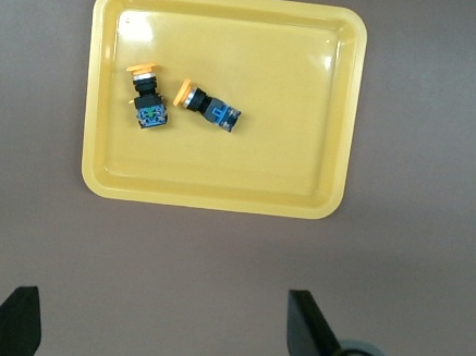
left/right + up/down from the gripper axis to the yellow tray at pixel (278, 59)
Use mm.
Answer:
121 mm to the right and 126 mm up
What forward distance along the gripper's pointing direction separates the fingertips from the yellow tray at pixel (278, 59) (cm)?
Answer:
39.7 cm
